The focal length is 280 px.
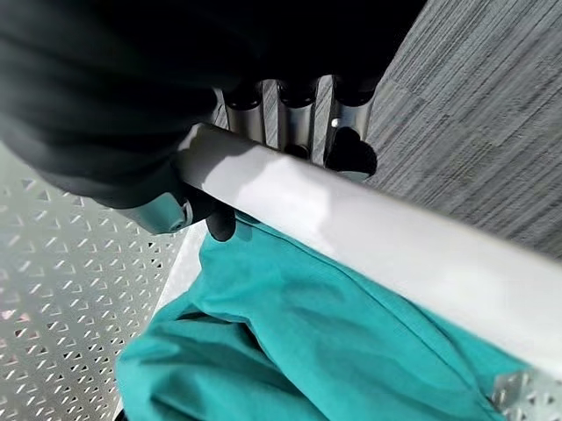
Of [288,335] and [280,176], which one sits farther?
[288,335]

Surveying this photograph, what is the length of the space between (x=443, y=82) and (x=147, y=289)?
0.731 m

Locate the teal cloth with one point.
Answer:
(299,352)

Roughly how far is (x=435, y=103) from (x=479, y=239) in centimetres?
71.1

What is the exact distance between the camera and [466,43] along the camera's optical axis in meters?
0.591

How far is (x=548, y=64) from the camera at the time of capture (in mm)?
501

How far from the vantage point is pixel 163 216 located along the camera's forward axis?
0.303 ft

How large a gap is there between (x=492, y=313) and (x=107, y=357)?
11.05 inches

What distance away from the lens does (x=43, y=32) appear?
0.041 m

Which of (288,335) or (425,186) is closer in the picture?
(288,335)

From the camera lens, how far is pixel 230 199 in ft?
0.302

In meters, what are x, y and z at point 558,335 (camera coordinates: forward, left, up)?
(0.061, -0.065, -0.025)

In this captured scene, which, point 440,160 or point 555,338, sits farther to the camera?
point 440,160

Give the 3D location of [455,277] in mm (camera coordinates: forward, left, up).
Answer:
(68, -46, -13)

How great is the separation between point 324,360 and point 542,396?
8.6 centimetres

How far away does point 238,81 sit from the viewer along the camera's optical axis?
71mm

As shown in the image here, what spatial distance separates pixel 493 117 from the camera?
1.855 feet

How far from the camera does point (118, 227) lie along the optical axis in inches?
7.60
